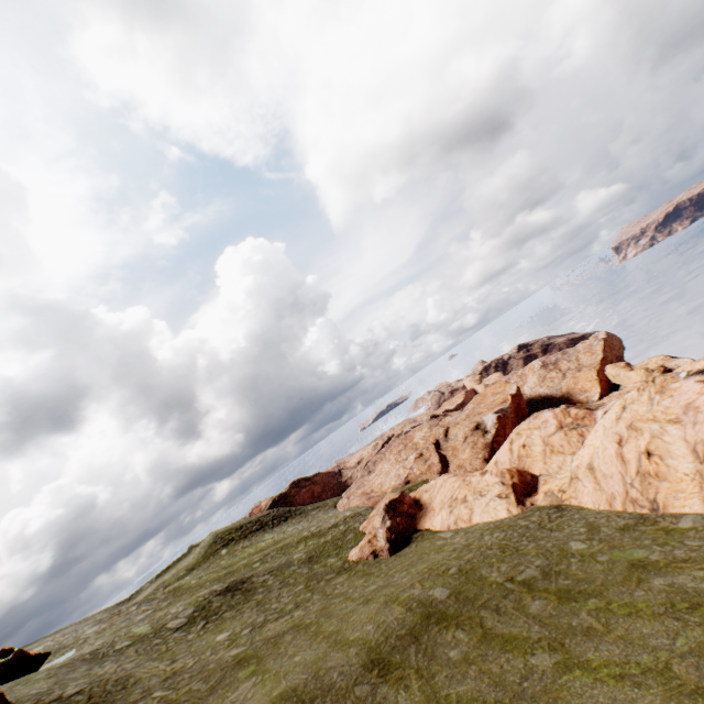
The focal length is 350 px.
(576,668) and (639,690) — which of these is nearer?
(639,690)

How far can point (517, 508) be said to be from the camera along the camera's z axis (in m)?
25.3

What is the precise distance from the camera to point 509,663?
11.4 metres

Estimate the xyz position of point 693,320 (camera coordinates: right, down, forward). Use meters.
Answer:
(67.13, -6.16, 69.19)

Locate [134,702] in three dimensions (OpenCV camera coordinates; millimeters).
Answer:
(-10338, 16671, 16750)

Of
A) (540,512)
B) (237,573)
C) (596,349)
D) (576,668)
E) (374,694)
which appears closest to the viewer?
(576,668)

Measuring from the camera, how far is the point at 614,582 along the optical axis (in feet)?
44.6

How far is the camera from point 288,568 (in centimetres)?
3244

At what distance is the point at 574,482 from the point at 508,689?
1662 cm

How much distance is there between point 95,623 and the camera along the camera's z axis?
117 feet

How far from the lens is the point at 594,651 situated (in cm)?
1073

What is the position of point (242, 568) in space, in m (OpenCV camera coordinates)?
(-12.31, 24.31, 39.59)

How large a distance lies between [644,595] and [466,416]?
53.6 meters

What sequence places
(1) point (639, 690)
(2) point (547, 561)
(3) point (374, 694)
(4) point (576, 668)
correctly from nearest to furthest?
(1) point (639, 690), (4) point (576, 668), (3) point (374, 694), (2) point (547, 561)

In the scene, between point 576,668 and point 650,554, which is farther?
point 650,554

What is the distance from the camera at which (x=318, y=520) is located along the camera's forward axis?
54031 mm

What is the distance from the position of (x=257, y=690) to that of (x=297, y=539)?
30.8m

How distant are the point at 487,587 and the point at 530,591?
1.89 metres

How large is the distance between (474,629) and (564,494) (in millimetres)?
14130

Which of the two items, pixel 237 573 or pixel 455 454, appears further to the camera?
pixel 455 454

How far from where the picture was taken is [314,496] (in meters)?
78.9

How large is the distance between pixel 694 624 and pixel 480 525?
54.0 ft

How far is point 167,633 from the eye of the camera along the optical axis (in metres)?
24.1
